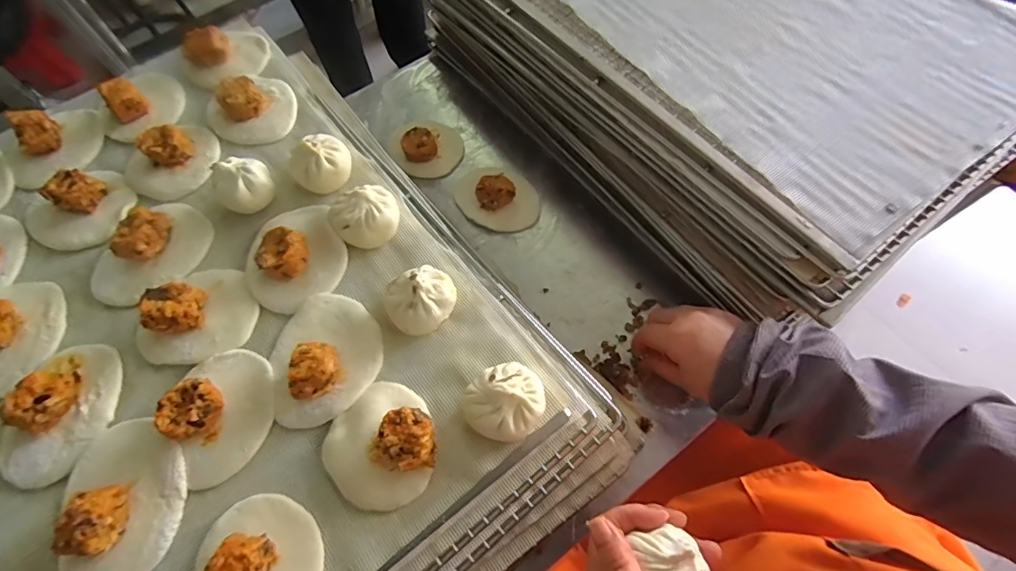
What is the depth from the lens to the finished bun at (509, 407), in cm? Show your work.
Opposite edges: (461, 402), (546, 402)
Actual span across the view ≈ 6.1 cm
Apparent span = 546 - 461 = 85 px
Focal length ≈ 480 px
Distance = focal length · actual span / apparent span = 480 · 6.1 / 85 = 34.4 cm
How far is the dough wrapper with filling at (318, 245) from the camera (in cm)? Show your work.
Opposite edges: (293, 209), (293, 314)
Actual span across the view ≈ 9.1 cm
Apparent span = 314 - 209 = 105 px
Distance = focal length · actual span / apparent span = 480 · 9.1 / 105 = 41.6 cm
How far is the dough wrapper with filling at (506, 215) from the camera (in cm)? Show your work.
Opposite edges: (454, 199), (540, 199)
Actual span across the view ≈ 10.2 cm
Apparent span = 540 - 454 = 86 px
Distance = focal length · actual span / apparent span = 480 · 10.2 / 86 = 56.9 cm
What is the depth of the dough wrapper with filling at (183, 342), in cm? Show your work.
Opposite edges: (138, 349), (259, 304)
Actual span across the view ≈ 10.6 cm
Apparent span = √((259 - 138)² + (349 - 304)²) = 129 px
Distance = focal length · actual span / apparent span = 480 · 10.6 / 129 = 39.4 cm
